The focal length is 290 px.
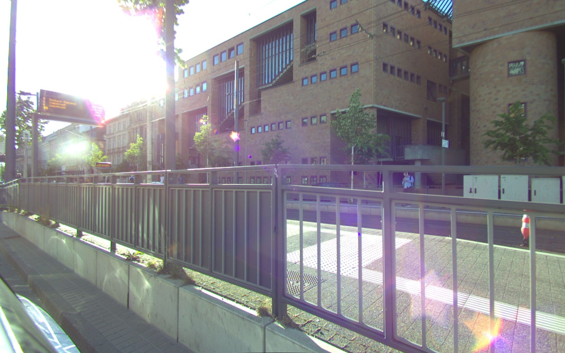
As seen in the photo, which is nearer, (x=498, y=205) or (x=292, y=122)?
(x=498, y=205)

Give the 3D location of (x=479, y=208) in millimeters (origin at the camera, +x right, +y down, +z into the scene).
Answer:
(7981, 1281, 11619)

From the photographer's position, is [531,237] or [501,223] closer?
[531,237]

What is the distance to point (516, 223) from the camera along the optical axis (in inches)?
345

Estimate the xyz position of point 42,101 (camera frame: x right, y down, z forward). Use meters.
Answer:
(-6.45, -1.97, 8.03)

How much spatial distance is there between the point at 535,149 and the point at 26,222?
2422cm

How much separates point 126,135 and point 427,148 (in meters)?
60.3

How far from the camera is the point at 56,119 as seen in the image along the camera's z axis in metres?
8.32

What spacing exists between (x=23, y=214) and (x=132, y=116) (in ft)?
202

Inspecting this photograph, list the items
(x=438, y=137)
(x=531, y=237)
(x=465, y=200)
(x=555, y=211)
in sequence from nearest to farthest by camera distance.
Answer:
(x=531, y=237) → (x=555, y=211) → (x=465, y=200) → (x=438, y=137)

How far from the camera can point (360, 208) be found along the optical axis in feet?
39.4

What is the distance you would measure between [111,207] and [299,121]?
30.4 meters

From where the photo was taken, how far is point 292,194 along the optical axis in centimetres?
1802

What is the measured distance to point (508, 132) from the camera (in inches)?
770

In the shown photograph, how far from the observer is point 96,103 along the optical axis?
900 centimetres

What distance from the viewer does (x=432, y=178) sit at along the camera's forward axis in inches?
1302

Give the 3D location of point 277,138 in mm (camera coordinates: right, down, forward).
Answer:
(-68, -3853, 31663)

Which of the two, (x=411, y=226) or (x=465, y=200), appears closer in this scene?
(x=411, y=226)

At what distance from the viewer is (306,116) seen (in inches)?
1279

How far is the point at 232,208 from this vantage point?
1612 centimetres

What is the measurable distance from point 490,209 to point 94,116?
1443cm

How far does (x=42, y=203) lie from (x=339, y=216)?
369 inches

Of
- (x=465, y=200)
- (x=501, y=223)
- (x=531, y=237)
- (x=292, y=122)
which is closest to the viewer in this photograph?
(x=531, y=237)
